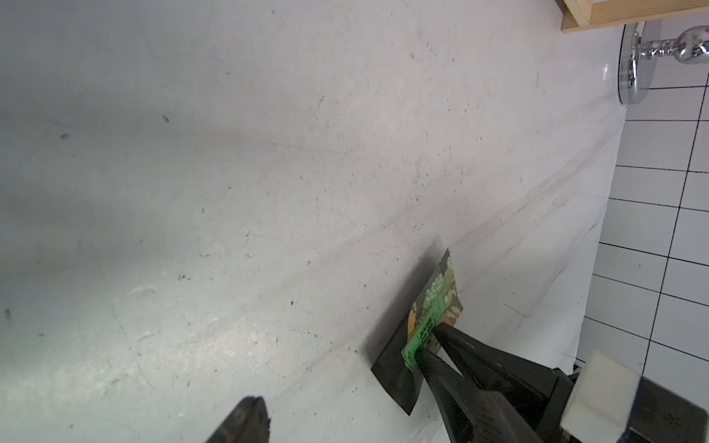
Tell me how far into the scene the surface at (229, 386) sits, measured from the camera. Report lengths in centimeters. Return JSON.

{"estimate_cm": 15.6}

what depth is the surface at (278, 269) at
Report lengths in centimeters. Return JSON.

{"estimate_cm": 16.2}

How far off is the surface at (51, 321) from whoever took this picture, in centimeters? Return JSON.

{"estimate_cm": 10.9}

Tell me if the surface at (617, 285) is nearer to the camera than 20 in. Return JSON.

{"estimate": false}

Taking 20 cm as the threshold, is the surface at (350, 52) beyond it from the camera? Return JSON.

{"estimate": false}

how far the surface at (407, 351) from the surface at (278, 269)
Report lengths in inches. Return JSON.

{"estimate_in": 4.5}

